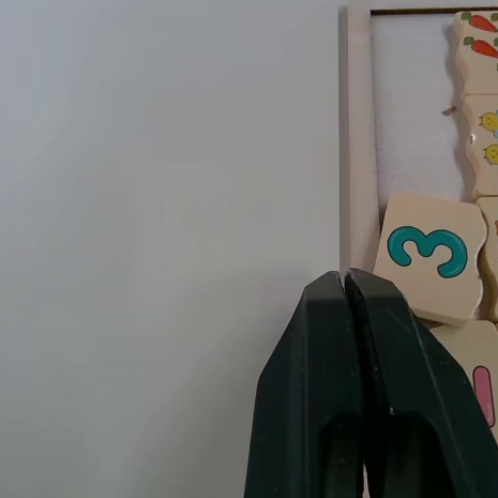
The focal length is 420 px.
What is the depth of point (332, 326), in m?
0.073
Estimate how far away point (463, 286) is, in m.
0.111
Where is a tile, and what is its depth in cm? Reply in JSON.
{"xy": [431, 236], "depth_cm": 11.8}
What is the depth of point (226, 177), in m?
0.132
